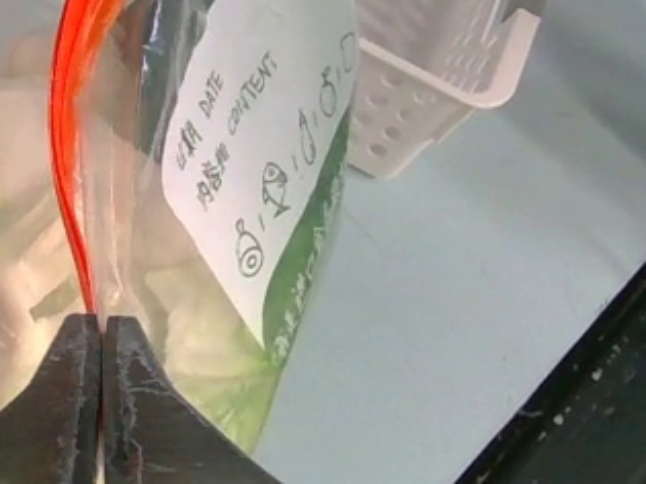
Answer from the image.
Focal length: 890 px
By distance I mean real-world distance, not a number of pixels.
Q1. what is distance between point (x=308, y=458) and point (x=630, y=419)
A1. 15.6 cm

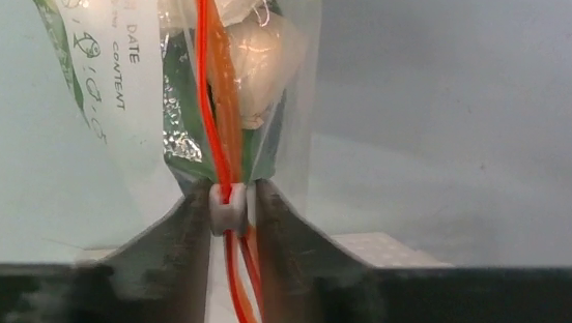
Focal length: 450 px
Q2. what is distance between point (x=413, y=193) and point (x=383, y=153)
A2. 5.1 cm

